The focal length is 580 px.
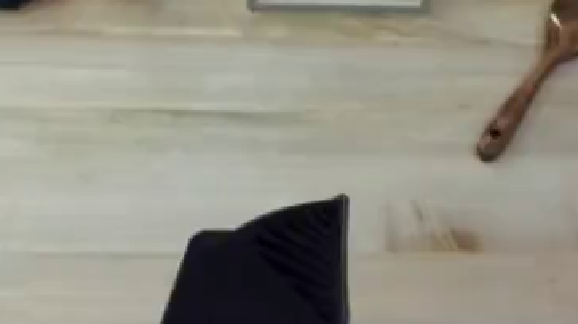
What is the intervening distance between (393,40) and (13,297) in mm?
394

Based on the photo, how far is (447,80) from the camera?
54.2 centimetres

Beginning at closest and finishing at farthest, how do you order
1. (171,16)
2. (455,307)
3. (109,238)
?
1. (455,307)
2. (109,238)
3. (171,16)

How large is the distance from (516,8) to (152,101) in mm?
382

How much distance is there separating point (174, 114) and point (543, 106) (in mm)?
338

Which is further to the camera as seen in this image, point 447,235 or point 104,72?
point 104,72

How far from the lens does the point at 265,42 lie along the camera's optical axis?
575mm

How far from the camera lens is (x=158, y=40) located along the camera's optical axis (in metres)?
0.580

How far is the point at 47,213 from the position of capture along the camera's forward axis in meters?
0.479

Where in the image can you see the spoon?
[538, 75]

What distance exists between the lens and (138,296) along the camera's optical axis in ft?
1.438

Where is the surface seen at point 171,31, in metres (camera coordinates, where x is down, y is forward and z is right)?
(-0.129, 0.586, -0.114)

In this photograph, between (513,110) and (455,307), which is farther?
(513,110)

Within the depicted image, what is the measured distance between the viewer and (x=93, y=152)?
509 mm

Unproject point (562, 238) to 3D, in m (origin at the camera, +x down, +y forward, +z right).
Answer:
(0.062, 0.447, 0.220)

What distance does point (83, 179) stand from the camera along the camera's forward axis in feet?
1.621

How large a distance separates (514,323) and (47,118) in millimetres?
421

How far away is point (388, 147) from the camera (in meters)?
0.502
